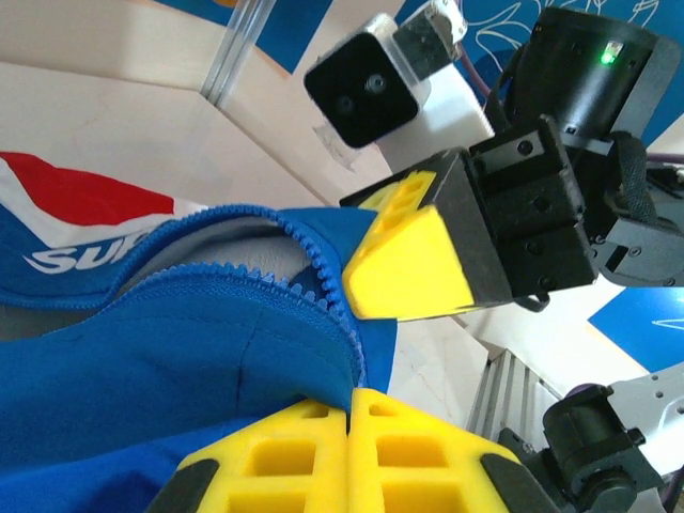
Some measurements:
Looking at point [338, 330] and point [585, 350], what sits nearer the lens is point [338, 330].
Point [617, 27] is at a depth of 191mm.
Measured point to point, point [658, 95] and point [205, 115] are 677mm apart.
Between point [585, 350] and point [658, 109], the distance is 368mm.
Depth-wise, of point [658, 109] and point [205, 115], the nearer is point [658, 109].
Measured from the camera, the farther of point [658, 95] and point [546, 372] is point [546, 372].
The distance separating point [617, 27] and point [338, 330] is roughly 198mm.
